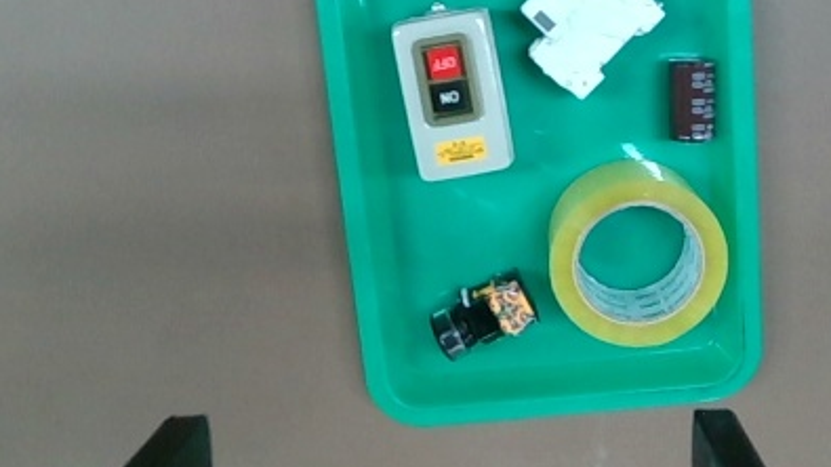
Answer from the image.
Is it false that the tape sits left of the photo's centre?
Yes
If a camera held a short fixed distance away must tile images to capture a whole object, which of the tape or the green tray at (423,238) would need fewer tiles?
The tape
Would a sticker reading 'bigger of the pair' be misplaced if it went on the tape rather than the green tray at (423,238)?
Yes
